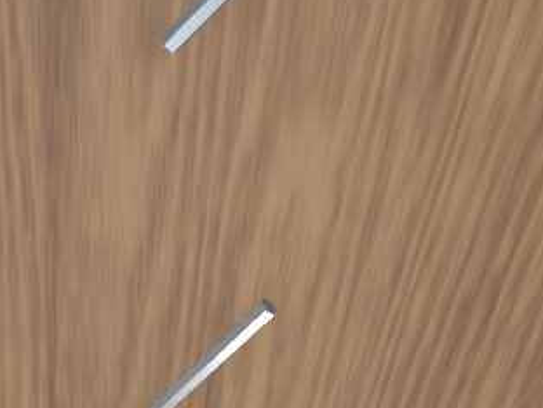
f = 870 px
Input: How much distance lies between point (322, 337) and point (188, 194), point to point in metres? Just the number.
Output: 0.055
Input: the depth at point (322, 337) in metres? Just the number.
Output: 0.218
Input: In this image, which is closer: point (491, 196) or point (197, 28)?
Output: point (197, 28)
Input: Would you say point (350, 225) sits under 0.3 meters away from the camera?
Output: Yes
